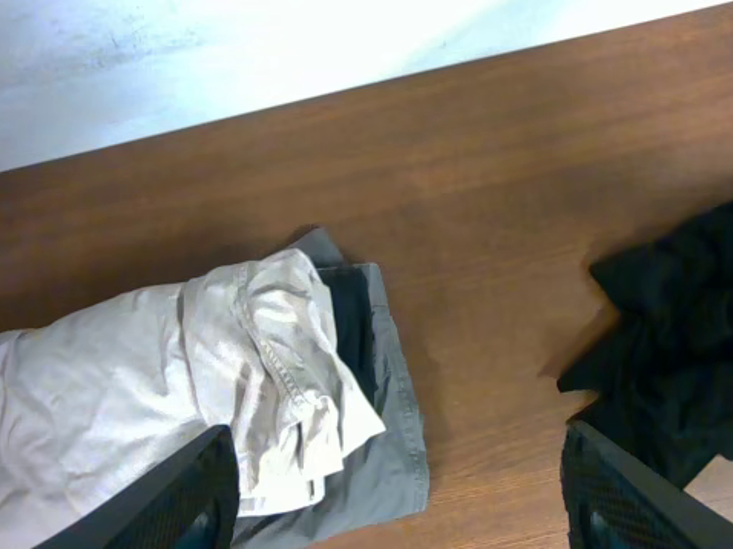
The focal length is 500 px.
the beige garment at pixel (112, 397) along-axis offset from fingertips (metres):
0.22
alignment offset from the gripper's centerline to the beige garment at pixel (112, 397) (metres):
0.22 to the left, 0.17 down
